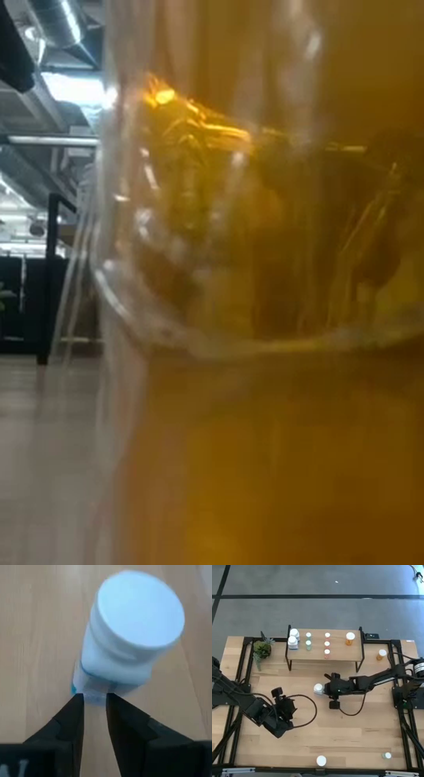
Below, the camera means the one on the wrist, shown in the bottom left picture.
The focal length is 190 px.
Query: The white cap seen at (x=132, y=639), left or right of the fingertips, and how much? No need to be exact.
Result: About 0.01 m right.
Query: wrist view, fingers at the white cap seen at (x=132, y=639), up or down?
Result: Shift up.
